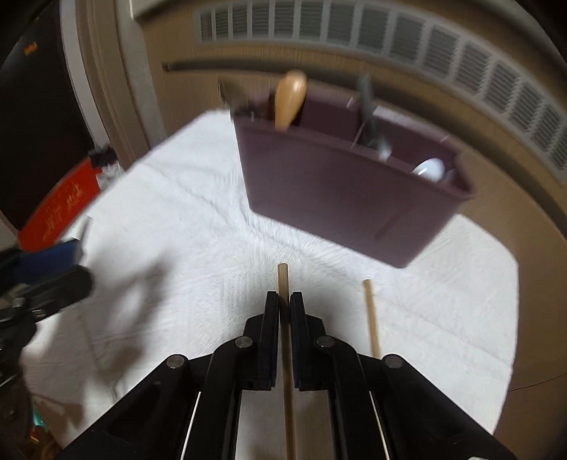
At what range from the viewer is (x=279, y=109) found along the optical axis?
18.0 centimetres

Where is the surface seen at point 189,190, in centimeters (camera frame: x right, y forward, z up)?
(-11.8, 26.0, 5.1)

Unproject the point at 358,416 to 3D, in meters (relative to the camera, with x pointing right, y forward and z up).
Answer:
(0.019, 0.039, -0.047)

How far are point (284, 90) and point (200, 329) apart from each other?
22.3cm

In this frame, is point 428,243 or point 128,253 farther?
point 128,253

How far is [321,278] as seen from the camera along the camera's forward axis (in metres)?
0.20

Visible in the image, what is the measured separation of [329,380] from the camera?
0.198 feet

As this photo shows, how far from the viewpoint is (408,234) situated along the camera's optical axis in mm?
169

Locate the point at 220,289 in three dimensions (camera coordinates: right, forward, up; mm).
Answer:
(-57, 190, -53)

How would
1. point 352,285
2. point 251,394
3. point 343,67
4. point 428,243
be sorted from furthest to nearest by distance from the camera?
point 343,67
point 352,285
point 428,243
point 251,394

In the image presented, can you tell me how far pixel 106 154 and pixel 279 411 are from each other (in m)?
1.69

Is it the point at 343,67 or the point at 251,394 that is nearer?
the point at 251,394

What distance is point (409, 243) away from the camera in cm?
17.5

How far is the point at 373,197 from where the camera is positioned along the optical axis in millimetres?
158

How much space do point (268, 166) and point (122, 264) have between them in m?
0.19

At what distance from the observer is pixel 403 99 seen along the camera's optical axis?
0.21 metres

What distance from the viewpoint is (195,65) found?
321 millimetres

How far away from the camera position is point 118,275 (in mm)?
191

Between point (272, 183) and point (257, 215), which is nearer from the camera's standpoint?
point (272, 183)

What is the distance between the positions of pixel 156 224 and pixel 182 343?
0.14 metres

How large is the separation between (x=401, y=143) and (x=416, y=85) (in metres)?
0.10

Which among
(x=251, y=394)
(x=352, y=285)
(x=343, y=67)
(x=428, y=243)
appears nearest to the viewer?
(x=251, y=394)

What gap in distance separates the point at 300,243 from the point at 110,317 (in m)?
0.21
